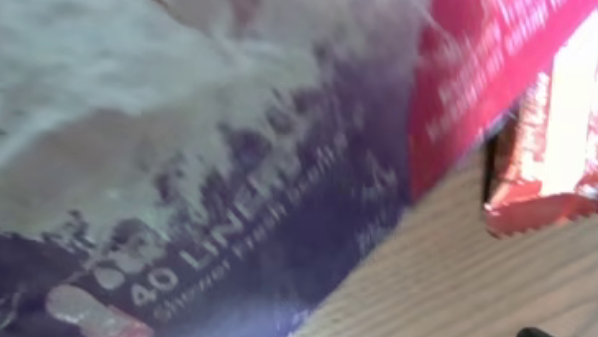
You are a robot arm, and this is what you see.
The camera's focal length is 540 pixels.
(1) How far does the red bar located at 592,87 lie from the point of view of this shot in m? No need to be exact. Return JSON.
Solution: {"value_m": 0.14}
(2) How far does the packet located at 166,119 lie from the point of view of this shot in m? No need to be exact. Return JSON.
Solution: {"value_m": 0.06}
(3) How far does pixel 316,117 lie from the point of view of this shot in m? No need to be exact. Return JSON.
Solution: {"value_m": 0.07}
